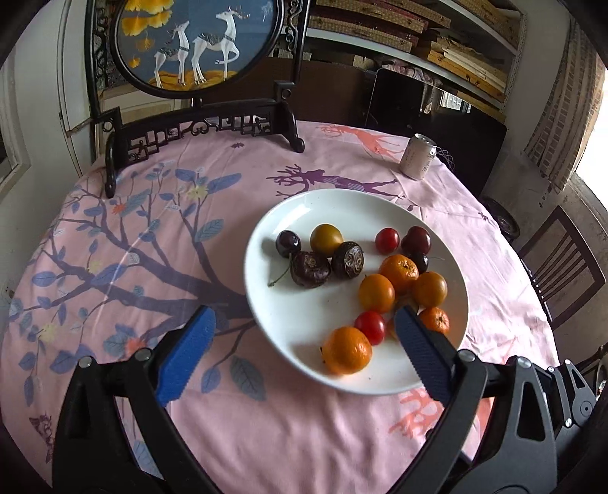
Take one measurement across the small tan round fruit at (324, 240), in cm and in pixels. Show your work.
True span ≈ 3.4 cm
Opposite edges: (315, 251), (335, 227)
Apparent span = √((335 - 315)² + (251 - 227)²) = 31 px
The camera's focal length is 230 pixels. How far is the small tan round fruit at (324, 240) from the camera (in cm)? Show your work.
Depth = focal length × true span / apparent span = 230 × 3.4 / 31 = 25.2 cm
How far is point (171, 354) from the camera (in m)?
0.068
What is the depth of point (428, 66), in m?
0.855
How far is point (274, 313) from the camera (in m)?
0.201
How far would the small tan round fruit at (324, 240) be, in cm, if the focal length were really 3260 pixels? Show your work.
Depth = focal length × true span / apparent span = 3260 × 3.4 / 31 = 357.5 cm
